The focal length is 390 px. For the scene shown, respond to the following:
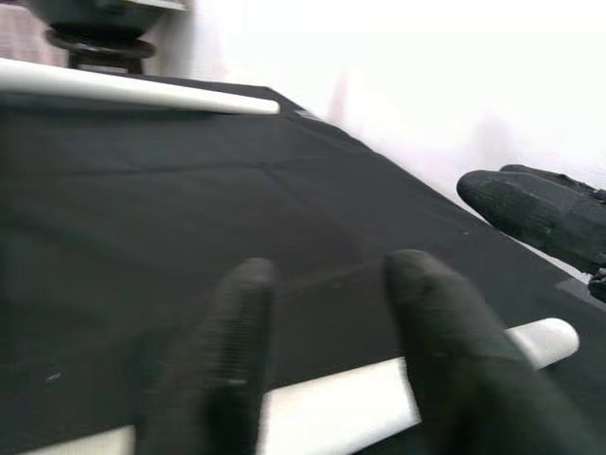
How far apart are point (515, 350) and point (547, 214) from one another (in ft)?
0.375

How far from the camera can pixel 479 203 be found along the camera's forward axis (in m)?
0.168

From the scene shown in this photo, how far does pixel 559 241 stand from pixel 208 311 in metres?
0.146

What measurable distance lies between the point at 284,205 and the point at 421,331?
354 mm

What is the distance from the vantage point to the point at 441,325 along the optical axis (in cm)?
6.7

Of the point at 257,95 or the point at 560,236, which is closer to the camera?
the point at 560,236

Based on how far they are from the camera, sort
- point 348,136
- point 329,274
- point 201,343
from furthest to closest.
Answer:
point 348,136
point 329,274
point 201,343

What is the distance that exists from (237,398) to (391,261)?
50mm

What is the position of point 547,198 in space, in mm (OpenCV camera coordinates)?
(97, -11, 154)

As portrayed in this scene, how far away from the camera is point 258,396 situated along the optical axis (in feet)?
0.209

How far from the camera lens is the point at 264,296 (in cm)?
7.9

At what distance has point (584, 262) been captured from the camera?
15.3 centimetres

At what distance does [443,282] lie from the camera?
7.6cm

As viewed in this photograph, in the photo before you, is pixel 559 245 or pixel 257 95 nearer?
pixel 559 245

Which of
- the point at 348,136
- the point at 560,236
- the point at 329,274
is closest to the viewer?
the point at 560,236

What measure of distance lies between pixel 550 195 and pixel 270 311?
0.437 feet

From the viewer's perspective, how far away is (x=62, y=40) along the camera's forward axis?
3.256 feet

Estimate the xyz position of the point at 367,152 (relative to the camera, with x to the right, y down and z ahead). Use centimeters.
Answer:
(10.9, -13.2, 69.0)

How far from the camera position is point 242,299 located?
7.5cm

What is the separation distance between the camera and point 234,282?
0.080 m

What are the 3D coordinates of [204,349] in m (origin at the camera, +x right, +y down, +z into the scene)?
(-0.017, 0.020, 0.063)

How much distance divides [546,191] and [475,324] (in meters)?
0.118

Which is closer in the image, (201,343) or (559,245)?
(201,343)
